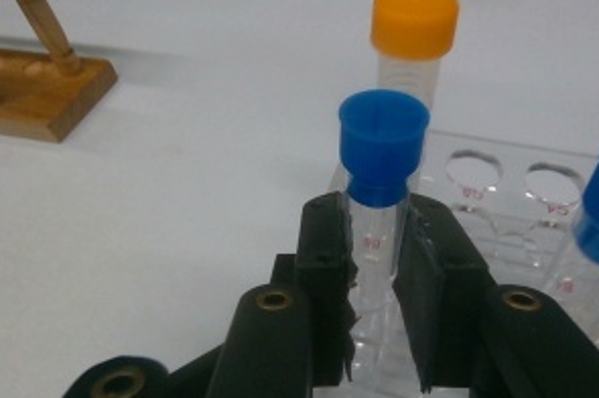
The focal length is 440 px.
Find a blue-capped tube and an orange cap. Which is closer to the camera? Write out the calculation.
Blue-capped tube: pixel (384, 114), depth: about 6.6 cm
Orange cap: pixel (413, 21), depth: about 10.2 cm
Compare the depths: 6.6 < 10.2
Closer to the camera: blue-capped tube
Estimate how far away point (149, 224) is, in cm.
22.1
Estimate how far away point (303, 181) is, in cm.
23.5
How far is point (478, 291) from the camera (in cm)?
7.4
